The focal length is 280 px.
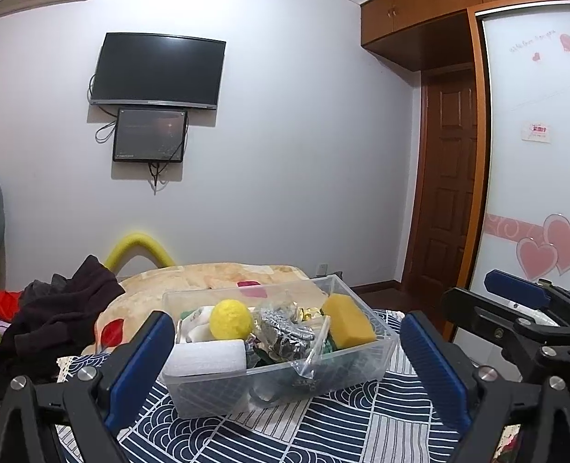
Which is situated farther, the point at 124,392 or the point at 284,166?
the point at 284,166

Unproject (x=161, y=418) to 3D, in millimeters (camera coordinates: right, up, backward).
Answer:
(-133, -198, -233)

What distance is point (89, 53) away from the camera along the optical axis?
1084 mm

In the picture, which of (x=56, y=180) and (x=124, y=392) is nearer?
(x=124, y=392)

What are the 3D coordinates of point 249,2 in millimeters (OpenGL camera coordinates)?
(-239, 1513, -1415)

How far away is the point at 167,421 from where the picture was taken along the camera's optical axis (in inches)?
9.14

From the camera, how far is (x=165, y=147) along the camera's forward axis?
1.374m

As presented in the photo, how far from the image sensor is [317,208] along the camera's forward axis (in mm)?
1961

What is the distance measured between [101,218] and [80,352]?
101.2 cm

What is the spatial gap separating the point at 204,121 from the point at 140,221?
26.60 inches

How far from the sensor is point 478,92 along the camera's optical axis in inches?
42.59

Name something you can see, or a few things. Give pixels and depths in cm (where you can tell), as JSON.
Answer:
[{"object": "clear plastic bin", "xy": [333, 376]}, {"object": "white foam roll", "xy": [205, 357], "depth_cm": 21.9}, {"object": "blue-and-white patterned tablecloth", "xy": [287, 458], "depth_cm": 20.9}, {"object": "beige blanket", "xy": [213, 275], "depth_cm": 91.9}, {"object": "yellow fuzzy ball", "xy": [231, 319], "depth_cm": 27.4}, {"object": "wooden door", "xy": [445, 194], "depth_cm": 199.5}]

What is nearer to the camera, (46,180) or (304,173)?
(46,180)

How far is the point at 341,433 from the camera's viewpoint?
23.9 cm

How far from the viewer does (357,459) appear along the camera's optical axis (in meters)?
0.204

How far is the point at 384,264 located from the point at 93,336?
2.281 metres

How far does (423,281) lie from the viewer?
2198 millimetres

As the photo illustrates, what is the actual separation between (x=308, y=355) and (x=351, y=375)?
0.076 m
